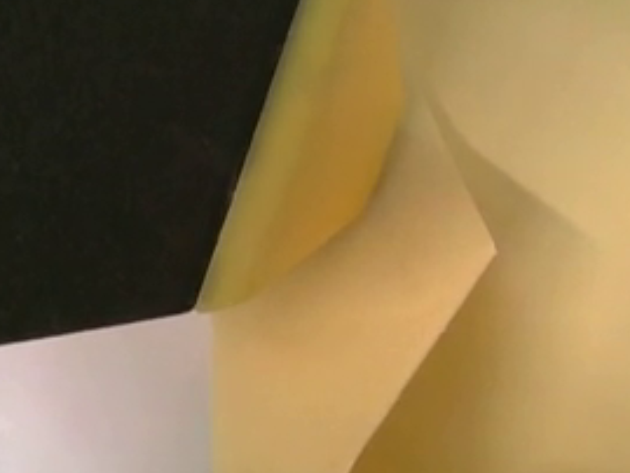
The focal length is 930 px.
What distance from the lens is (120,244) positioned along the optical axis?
0.070 metres

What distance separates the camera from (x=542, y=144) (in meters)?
0.126

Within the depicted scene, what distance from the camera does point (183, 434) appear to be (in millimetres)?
119

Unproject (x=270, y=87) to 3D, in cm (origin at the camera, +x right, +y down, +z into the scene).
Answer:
(-0.4, -1.2, 7.5)

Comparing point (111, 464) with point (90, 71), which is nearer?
point (90, 71)

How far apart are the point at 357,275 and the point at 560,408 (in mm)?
30

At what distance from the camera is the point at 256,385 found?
12.0 cm

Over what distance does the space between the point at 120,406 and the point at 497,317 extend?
0.050 m

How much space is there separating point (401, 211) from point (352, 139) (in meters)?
0.037

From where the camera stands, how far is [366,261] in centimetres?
12.3

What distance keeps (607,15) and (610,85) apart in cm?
1.1

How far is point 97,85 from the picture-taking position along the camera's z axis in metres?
0.064

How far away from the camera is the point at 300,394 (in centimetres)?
11.9

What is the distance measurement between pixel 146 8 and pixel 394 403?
0.068 m

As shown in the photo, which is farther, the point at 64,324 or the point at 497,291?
the point at 497,291

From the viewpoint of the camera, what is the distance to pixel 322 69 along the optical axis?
7.5cm

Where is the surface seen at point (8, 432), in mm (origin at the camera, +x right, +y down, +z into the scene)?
(-41, 26, 122)

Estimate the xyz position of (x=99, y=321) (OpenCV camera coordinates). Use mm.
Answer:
(-17, 7, 72)

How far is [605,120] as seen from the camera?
126 mm

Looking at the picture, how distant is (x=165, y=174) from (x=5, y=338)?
1.7cm
